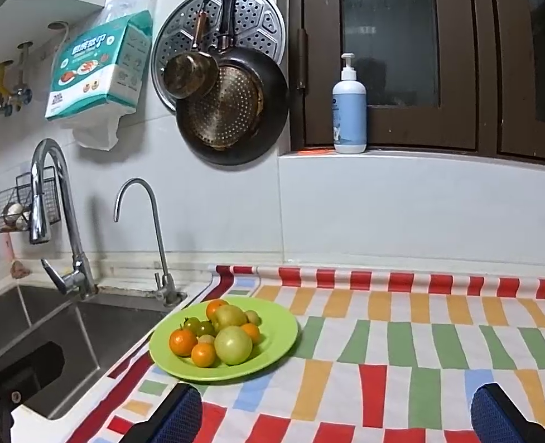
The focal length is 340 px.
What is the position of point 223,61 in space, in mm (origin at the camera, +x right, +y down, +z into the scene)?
(-97, -291, 574)

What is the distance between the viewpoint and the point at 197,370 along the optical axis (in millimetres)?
401

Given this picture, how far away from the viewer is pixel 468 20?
516mm

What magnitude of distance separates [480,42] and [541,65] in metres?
0.137

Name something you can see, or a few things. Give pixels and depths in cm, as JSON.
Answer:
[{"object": "striped cloth", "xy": [388, 437], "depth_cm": 27.6}]

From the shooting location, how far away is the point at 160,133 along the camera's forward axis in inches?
27.72

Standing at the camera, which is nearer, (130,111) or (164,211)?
(130,111)

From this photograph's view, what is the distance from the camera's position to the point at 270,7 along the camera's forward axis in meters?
0.566

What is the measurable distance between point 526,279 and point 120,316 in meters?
0.807

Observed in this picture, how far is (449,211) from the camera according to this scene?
1.821ft

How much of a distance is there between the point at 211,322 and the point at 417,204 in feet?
1.316

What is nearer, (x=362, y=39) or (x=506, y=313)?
(x=506, y=313)

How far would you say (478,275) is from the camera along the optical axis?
54.0 centimetres

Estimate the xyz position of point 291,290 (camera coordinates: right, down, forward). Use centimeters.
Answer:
(3.5, 13.1, 64.4)

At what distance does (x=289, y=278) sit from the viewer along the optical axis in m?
0.658

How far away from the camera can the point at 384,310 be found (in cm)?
53.1

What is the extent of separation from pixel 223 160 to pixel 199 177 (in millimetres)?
74

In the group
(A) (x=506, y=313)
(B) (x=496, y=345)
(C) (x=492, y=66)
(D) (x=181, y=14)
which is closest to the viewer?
(B) (x=496, y=345)
